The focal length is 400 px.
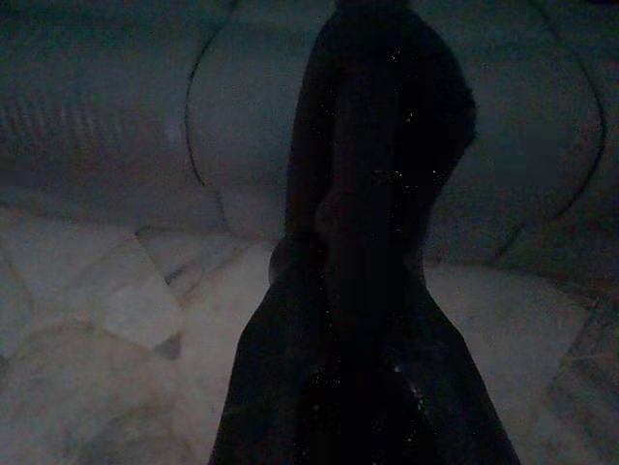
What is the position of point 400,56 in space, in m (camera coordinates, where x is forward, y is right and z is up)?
(0.062, 0.014, 0.028)

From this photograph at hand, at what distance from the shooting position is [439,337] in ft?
0.205

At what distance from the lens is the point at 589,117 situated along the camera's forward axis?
17.41 inches

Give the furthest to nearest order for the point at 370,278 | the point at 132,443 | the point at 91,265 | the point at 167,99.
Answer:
1. the point at 91,265
2. the point at 132,443
3. the point at 167,99
4. the point at 370,278

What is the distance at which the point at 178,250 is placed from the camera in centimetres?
82.4

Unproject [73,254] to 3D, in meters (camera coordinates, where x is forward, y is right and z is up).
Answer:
(0.819, -0.504, -0.044)

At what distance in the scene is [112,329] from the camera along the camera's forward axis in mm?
727

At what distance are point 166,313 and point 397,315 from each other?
0.756 meters

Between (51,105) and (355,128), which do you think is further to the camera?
(51,105)

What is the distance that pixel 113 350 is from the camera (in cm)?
70.6

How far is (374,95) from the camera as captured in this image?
60 mm

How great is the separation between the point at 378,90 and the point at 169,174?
542mm

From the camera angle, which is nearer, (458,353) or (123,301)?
(458,353)

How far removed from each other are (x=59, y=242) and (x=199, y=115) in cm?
55.8

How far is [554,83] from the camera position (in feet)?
1.530

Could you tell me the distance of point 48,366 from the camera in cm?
68.7

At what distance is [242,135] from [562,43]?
449 mm

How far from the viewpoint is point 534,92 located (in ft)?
1.520

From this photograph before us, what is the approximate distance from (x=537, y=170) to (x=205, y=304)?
59.7cm

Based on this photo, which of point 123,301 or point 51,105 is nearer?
point 51,105

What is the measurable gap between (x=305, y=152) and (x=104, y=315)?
79.2 centimetres

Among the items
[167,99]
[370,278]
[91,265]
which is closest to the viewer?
[370,278]

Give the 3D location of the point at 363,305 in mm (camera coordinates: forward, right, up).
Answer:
(60, 8, -11)
